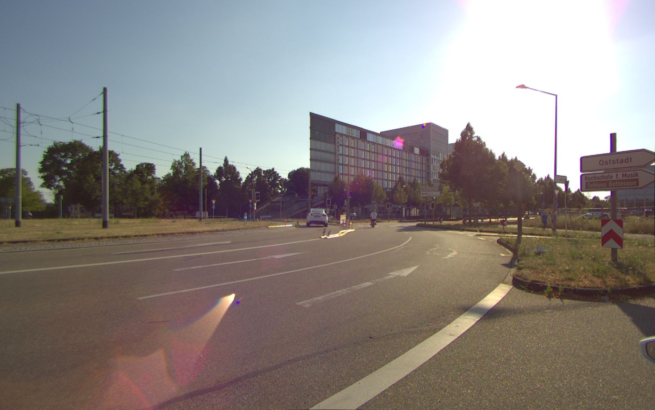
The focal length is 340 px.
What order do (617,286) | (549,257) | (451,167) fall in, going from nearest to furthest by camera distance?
(617,286), (549,257), (451,167)

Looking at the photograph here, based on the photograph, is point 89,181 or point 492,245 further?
point 89,181

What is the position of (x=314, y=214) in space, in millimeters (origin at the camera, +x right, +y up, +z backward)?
(-1325, -541, -29111)

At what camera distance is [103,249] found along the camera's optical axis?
11.0 meters

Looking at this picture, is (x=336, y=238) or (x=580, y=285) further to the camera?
(x=336, y=238)

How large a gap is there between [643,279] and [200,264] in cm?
954

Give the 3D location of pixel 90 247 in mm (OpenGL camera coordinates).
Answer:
(-8234, -1333, -11557)

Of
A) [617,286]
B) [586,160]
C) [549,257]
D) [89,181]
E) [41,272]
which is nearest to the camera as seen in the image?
[617,286]

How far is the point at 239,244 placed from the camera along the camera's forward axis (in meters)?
12.8

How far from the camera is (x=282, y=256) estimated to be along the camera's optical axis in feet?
32.9

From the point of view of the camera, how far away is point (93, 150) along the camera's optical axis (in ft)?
243

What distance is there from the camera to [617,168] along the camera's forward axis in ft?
29.5

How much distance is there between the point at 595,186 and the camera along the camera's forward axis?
9.45 metres

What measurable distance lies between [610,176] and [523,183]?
212 ft

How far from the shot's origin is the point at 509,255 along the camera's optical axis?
11189 mm

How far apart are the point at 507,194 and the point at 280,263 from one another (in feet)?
194

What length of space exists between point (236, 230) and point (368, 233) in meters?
7.49

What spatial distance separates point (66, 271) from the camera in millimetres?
7492

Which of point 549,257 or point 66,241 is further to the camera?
point 66,241

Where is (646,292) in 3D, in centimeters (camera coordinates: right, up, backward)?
(580, -149, -615)

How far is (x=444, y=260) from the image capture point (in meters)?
9.58

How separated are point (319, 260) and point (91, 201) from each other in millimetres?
84638

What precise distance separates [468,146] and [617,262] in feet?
148
